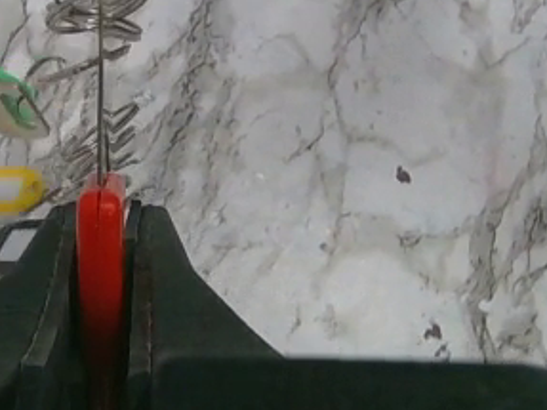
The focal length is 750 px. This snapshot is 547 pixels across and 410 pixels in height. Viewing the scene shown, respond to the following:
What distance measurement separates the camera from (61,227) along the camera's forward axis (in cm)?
12.5

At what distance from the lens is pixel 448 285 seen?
403 mm

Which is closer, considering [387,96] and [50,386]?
[50,386]

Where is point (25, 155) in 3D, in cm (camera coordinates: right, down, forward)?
(-11.5, -2.2, 33.5)

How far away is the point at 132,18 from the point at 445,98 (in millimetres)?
178

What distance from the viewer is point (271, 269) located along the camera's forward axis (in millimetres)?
369

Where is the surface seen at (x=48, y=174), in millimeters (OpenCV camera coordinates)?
(-104, -14, 336)

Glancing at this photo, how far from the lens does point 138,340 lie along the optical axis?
0.084 metres

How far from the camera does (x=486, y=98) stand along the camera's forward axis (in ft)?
1.434

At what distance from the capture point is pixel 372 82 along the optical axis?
0.412 metres

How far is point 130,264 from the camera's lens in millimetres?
115

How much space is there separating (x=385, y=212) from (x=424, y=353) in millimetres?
71

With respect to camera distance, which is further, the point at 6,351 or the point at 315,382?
the point at 6,351

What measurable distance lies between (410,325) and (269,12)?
17.5 cm

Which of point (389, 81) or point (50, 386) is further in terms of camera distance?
point (389, 81)

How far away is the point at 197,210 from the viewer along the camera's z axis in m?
0.361

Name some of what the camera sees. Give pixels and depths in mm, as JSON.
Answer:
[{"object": "worktop", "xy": [389, 142], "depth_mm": 408}]

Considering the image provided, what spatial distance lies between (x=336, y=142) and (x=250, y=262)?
3.15 inches
